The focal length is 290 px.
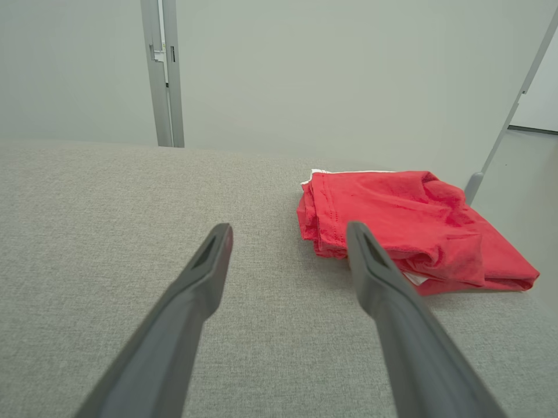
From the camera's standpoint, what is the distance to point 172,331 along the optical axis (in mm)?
68

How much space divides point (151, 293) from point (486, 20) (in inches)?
38.53

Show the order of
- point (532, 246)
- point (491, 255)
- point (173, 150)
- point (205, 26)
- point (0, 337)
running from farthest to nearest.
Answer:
point (532, 246) → point (205, 26) → point (173, 150) → point (491, 255) → point (0, 337)

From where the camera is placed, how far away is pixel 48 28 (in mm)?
651

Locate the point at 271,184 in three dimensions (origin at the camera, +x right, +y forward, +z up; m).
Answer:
(-0.012, 0.404, 0.035)

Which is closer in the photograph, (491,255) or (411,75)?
(491,255)

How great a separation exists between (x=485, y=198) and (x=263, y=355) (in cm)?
161.7

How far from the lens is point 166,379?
60 mm

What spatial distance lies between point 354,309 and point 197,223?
0.584ft

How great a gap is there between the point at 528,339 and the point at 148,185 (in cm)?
42.8

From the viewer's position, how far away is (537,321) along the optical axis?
0.871ft

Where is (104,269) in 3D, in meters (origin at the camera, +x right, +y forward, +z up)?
(-0.151, 0.245, -0.052)

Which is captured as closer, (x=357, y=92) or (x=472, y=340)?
(x=472, y=340)

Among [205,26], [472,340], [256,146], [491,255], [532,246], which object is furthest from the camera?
[532,246]

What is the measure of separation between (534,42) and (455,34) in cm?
23.8

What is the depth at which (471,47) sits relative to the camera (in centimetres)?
75.2

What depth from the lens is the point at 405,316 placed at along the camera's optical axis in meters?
0.069

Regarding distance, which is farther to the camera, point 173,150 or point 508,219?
point 508,219

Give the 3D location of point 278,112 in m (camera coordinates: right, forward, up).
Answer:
(-0.004, 0.811, 0.273)

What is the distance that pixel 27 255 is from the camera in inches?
9.70

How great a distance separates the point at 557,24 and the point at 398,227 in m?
0.951

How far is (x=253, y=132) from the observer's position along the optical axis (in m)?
0.837

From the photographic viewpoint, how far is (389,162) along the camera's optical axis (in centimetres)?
91.1
